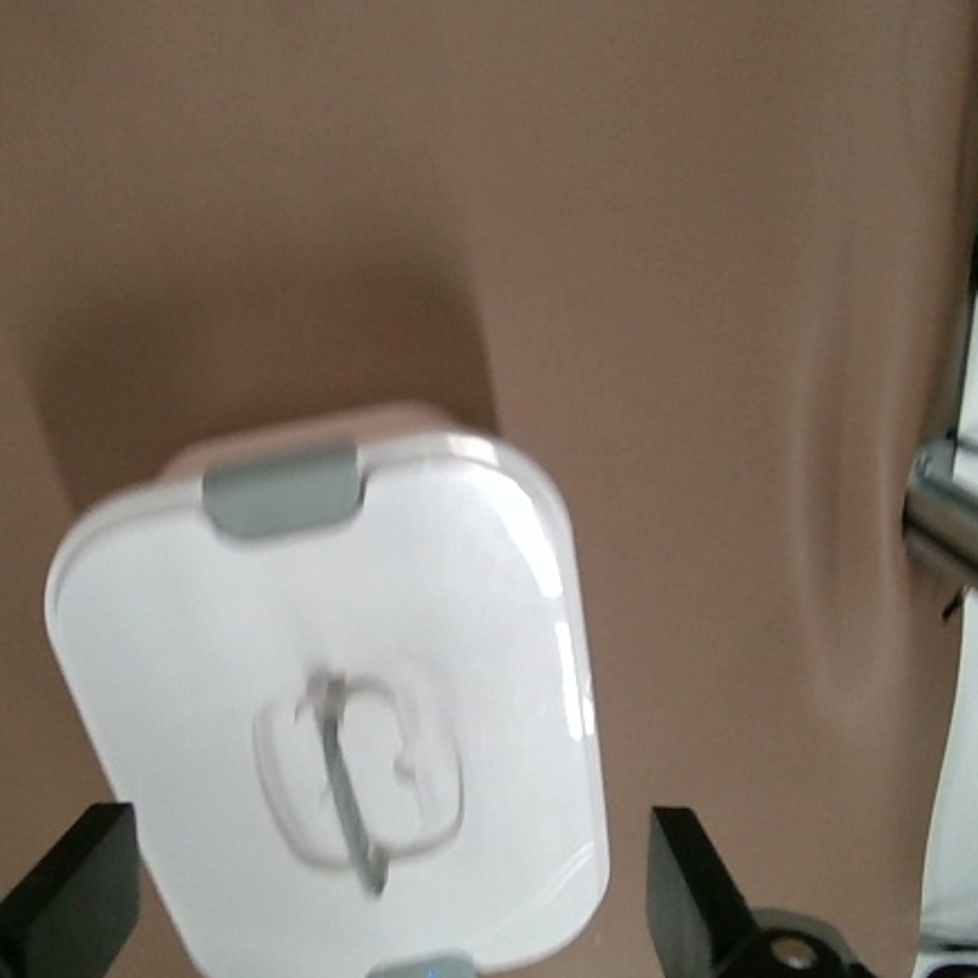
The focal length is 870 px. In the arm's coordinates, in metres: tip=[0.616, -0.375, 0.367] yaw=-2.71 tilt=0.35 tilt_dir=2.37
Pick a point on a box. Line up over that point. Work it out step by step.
Box: at (240, 630)
Where the gripper would land: (351, 475)
Gap right in the picture ≈ -0.053 m
Gap up in the picture ≈ -0.070 m
Picture right, in the arm's axes = (cos(yaw), sin(yaw)) = (cos(-2.71), sin(-2.71)) = (-0.908, -0.418)
Picture up, in the arm's axes = (-sin(yaw), cos(yaw)) = (0.418, -0.908)
Move = gap right × picture right + gap up × picture up = -0.053 × (-0.908, -0.418) + (-0.070) × (0.418, -0.908) = (0.019, 0.086) m
Target = tip + move = (0.616, -0.375) + (0.019, 0.086) = (0.635, -0.289) m
Length of the move = √(0.019² + 0.086²) = 0.088 m
Already lined up (within 0.02 m)? 0.088 ≥ 0.02, so no
